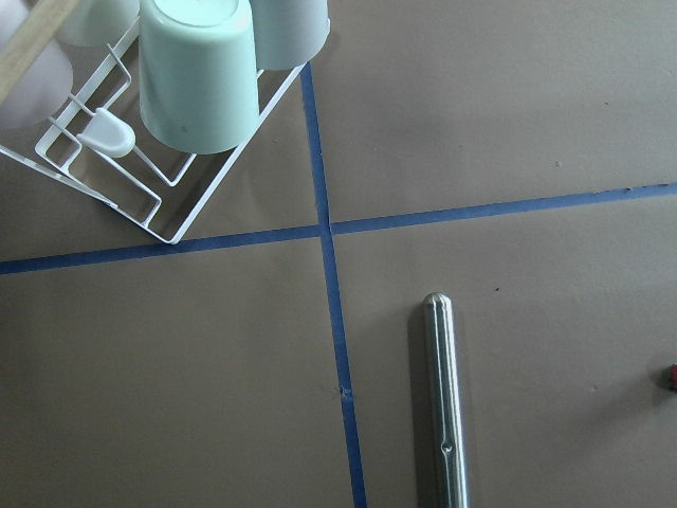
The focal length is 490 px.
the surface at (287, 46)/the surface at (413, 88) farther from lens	the surface at (413, 88)
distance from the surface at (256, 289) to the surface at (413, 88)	21.5 centimetres
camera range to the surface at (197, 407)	38.7 centimetres
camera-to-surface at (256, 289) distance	39.7 centimetres
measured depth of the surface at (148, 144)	39.9 centimetres
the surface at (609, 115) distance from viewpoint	42.8 centimetres
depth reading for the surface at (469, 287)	40.8 centimetres
